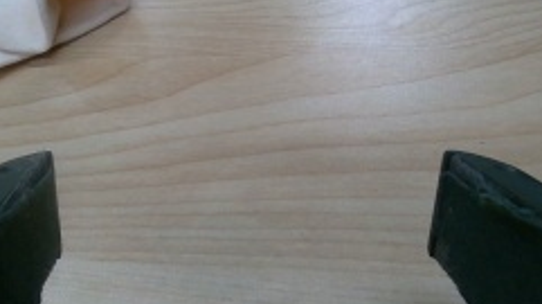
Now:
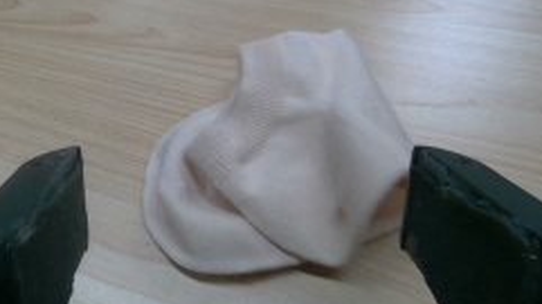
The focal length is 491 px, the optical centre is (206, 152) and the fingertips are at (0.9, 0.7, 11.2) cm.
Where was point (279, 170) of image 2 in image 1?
[2, 1]
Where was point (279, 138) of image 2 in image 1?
out of view
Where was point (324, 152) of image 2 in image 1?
out of view
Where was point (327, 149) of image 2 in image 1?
out of view
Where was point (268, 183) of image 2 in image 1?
out of view
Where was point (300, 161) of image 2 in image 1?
out of view
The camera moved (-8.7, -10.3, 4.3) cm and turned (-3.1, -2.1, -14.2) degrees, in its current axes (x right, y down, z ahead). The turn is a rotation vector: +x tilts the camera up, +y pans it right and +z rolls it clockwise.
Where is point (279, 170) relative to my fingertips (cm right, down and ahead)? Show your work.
Same point in image 1: (2, 1)
Lens distortion: small
Without the rotation = (2, 1) rotated by (3.1, 2.1, 14.2) degrees = (65, -70)
Shift in y = -70 - 170 = -240 px
Pixels from centre = -70 - 152 = -222 px
Depth = (focal length * move down - pixels from centre * move ahead) / shift = (491 * (-10.3) - (-222) * 4.3) / (-240) = (-5057.3 - (-954.6)) / (-240) = -4102.7 / (-240) = 17.1 cm
Right of the camera = (x - centre x) * depth / focal length = (279 - 206) * 17.1 / 491 = 2.5 cm
Down from the camera = (y - centre y) * depth / focal length = (170 - 152) * 17.1 / 491 = 0.6 cm
From the fingertips = (right, down, depth) - fingertips = (2.5, 0.6, 17.1) - (0.9, 0.7, 11.2) = (1.6, -0.1, 5.9) cm
Between the fingers? no
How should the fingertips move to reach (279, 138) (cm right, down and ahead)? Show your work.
Same point in image 1: out of view, so can't triangulate
Depth: about 16.7 cm
Right of the camera = (x - centre x) * depth / focal length = (279 - 206) * 16.7 / 491 = 2.5 cm
Down from the camera = (y - centre y) * depth / focal length = (138 - 152) * 16.7 / 491 = -0.5 cm
From the fingertips = (right, down, depth) - fingertips = (2.5, -0.5, 16.7) - (0.9, 0.7, 11.2) = (1.6, -1.2, 5.5) cm
Between the fingers? no
